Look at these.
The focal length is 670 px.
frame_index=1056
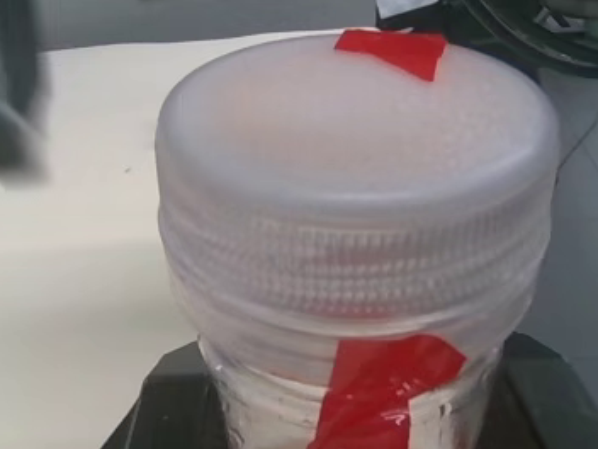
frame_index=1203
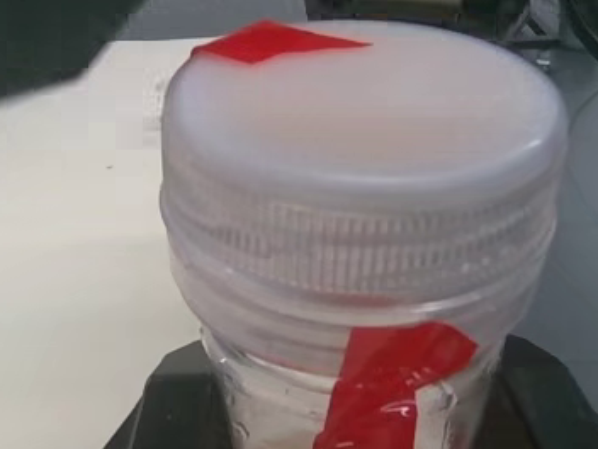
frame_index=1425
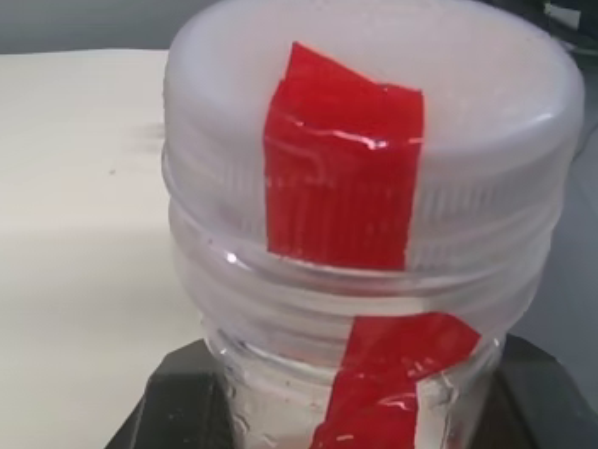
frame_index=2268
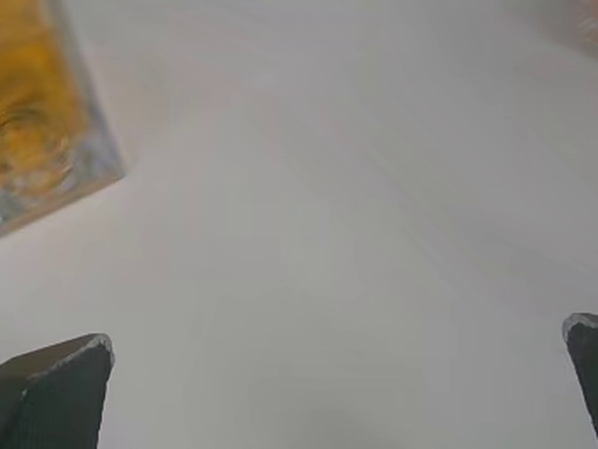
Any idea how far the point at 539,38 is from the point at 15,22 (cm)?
18.8
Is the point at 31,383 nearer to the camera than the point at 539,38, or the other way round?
point at 31,383
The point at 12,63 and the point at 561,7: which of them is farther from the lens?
point at 561,7
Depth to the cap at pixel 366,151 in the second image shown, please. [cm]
5.6
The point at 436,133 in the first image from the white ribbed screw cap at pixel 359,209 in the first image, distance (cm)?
1.3
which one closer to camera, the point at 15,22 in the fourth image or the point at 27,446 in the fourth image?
point at 27,446 in the fourth image
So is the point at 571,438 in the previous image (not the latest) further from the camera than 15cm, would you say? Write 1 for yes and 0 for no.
0
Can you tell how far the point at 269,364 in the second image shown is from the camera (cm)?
6.1
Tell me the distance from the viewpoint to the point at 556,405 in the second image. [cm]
6.7
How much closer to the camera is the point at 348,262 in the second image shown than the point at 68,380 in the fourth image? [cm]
2.8
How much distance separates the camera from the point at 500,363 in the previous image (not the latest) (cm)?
7.1
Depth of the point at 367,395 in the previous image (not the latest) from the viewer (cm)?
6.3
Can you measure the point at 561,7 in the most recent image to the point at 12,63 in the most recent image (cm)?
20.8
